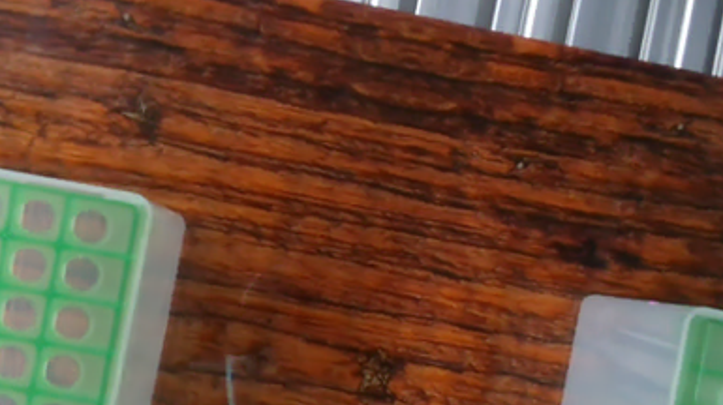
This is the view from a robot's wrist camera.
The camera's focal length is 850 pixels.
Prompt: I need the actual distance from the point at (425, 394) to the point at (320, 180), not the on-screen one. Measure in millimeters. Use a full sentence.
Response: The 3D distance between the point at (425, 394) and the point at (320, 180) comes to 122 mm.

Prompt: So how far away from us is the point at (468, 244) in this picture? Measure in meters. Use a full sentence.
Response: The depth of the point at (468, 244) is 0.433 m.

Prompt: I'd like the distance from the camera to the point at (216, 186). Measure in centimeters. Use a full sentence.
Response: The point at (216, 186) appears at a camera distance of 42.5 cm.

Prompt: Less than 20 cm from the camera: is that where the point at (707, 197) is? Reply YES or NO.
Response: NO

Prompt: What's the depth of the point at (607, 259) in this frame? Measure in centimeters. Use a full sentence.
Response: The camera is separated from the point at (607, 259) by 43.8 cm.

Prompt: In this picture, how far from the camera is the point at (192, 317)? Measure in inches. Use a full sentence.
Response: From the viewpoint of this photo, the point at (192, 317) is 16.6 in away.

